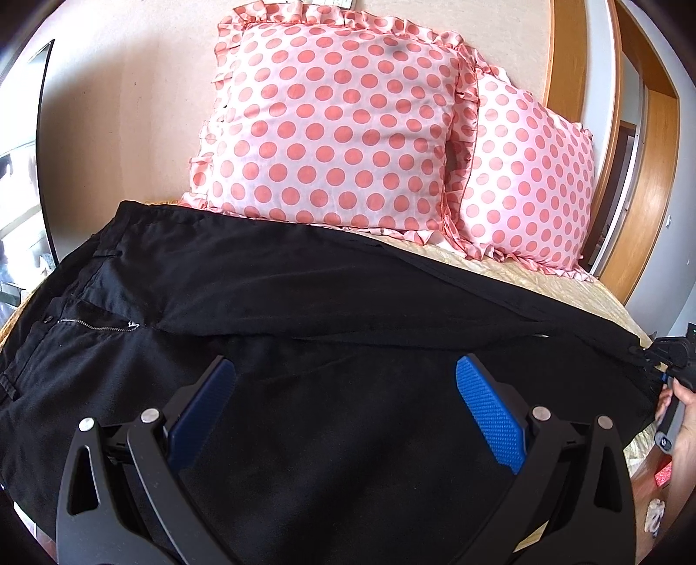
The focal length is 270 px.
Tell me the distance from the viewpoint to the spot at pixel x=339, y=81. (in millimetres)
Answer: 335
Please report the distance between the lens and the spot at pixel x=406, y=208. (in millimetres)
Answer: 418
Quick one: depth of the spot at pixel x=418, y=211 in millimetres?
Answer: 426
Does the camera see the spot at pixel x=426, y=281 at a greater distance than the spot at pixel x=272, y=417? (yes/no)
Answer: yes
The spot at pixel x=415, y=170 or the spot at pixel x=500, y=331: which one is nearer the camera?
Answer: spot at pixel x=500, y=331
